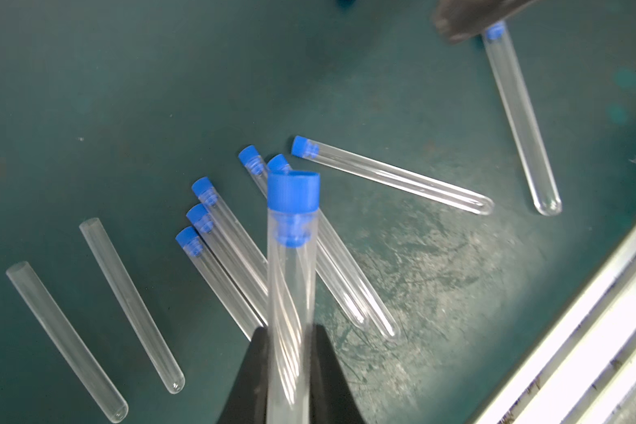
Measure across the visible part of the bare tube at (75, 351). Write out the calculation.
Physical size: about 15.2 cm
Opposite edges: (14, 264), (122, 419)
Apparent size = sqrt((122 - 14)^2 + (419 - 264)^2) = 189 px
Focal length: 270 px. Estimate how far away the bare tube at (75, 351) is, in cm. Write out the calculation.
Distance = focal length * physical size / apparent size = 270 * 15.2 / 189 = 21.7 cm
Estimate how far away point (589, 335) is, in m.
0.20
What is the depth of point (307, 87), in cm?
23.2
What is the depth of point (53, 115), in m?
0.25
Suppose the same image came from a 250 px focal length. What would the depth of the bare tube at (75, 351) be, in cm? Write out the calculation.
Distance = focal length * physical size / apparent size = 250 * 15.2 / 189 = 20.1 cm
